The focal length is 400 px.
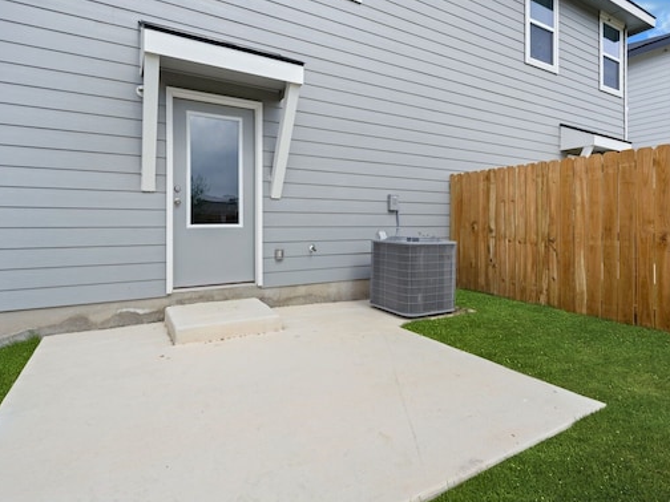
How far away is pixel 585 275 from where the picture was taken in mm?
4224

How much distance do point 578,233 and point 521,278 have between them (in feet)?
2.87

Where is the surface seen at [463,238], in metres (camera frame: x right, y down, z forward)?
(1.85, -0.18, 5.74)

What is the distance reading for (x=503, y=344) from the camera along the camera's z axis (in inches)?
128

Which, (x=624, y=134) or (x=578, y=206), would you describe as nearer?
(x=578, y=206)

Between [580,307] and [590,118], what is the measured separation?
17.4ft

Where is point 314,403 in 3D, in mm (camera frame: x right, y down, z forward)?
(-114, 832, 2181)

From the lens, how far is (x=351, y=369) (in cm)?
267

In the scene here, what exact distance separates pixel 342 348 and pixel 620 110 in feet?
28.7

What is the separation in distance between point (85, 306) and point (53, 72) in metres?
1.99

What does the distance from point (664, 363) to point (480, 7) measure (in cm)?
559

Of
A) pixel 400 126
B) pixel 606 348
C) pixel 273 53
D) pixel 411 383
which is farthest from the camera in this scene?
pixel 400 126

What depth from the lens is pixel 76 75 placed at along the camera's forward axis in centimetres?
334

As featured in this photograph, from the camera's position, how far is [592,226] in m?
4.15

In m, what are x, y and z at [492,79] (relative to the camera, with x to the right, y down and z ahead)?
(2.50, -2.73, 6.25)

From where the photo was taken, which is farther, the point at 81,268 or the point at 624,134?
the point at 624,134

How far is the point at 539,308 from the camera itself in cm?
446

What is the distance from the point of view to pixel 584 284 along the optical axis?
4234 millimetres

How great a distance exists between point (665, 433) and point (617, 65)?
910 cm

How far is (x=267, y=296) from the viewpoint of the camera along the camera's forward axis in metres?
4.38

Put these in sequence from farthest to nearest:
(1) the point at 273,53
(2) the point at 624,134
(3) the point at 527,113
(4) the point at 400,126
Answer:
(2) the point at 624,134
(3) the point at 527,113
(4) the point at 400,126
(1) the point at 273,53

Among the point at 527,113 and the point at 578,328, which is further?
the point at 527,113

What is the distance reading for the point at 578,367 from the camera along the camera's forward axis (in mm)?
2748
